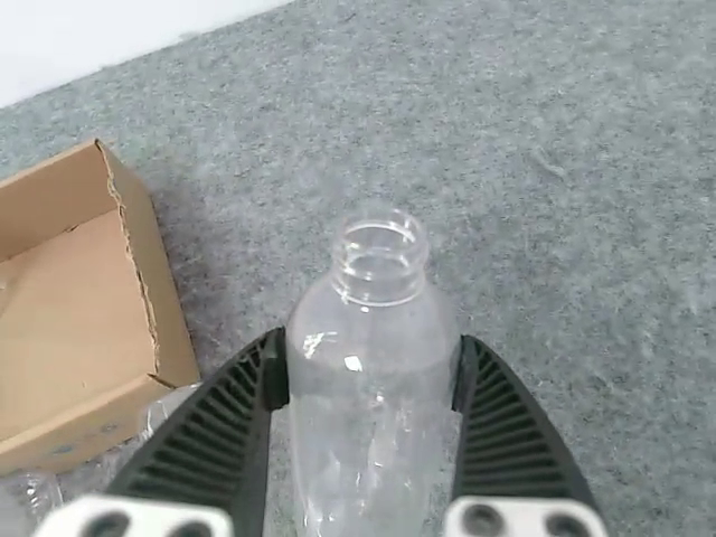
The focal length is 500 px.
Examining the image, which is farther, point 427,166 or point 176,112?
point 176,112

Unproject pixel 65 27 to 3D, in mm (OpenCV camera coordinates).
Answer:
(-234, -187, 388)

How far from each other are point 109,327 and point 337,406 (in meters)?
0.228

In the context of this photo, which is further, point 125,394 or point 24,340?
point 24,340

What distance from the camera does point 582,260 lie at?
0.258 m

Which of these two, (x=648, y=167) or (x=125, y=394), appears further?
(x=648, y=167)

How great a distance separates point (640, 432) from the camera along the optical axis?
8.69 inches

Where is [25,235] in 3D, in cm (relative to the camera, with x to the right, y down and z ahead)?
(-21.9, -2.2, 32.3)

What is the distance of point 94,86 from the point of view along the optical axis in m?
0.391

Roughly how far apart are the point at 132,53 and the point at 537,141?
0.329 metres

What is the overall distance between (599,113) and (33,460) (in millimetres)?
341

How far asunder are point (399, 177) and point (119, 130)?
0.214m

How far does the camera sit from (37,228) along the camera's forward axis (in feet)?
1.058

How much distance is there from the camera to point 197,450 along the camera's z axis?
9.1cm

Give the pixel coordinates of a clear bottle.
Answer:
(373, 335)

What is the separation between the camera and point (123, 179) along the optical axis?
295 millimetres

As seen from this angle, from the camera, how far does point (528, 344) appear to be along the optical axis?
246 millimetres

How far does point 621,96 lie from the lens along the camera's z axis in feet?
0.959
